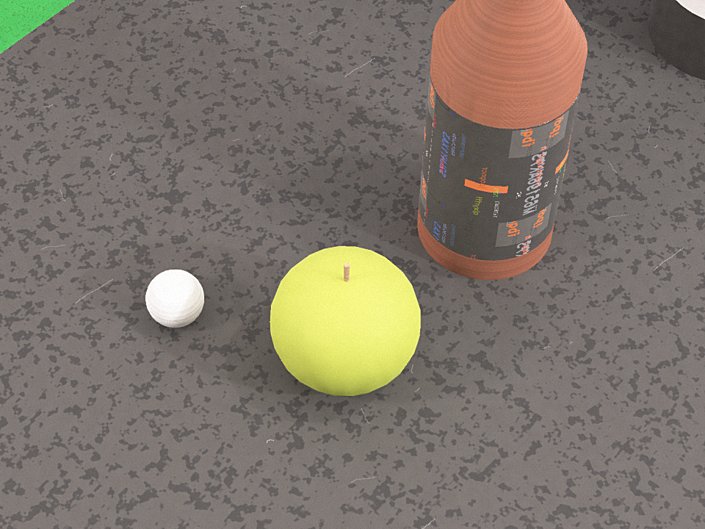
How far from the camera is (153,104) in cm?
79.7

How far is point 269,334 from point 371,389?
6.6cm

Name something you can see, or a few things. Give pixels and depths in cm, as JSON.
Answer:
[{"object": "ball", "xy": [175, 298], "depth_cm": 69.5}]

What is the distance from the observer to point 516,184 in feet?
2.231

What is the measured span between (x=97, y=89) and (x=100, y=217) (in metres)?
0.084

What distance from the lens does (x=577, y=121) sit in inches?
31.34

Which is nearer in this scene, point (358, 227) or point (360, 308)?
point (360, 308)

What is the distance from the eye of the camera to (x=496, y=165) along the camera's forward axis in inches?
26.36

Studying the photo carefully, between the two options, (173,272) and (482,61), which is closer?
(482,61)

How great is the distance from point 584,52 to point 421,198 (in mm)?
115

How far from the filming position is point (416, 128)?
79.1cm

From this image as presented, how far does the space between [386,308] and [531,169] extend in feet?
0.289

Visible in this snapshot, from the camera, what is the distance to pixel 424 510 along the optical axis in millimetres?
660

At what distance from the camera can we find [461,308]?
72.4cm

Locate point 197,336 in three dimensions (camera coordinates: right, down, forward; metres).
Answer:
(-0.070, 0.032, 0.712)

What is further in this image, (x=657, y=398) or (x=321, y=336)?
(x=657, y=398)

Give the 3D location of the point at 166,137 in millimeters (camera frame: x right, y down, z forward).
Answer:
(-93, -63, 784)

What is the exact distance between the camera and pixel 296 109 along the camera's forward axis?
0.797 metres
